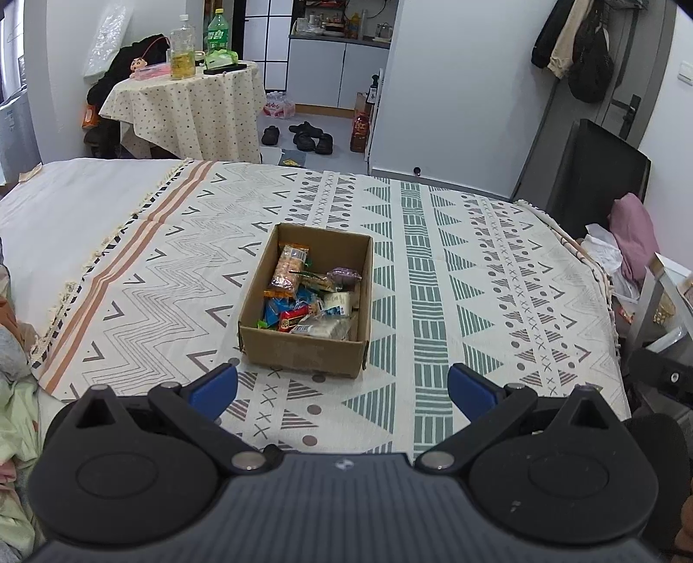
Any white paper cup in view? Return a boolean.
False
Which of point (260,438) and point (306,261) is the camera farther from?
Point (306,261)
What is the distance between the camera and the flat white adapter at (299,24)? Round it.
No flat white adapter in this image
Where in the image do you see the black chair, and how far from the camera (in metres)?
(598,173), 0.71 metres
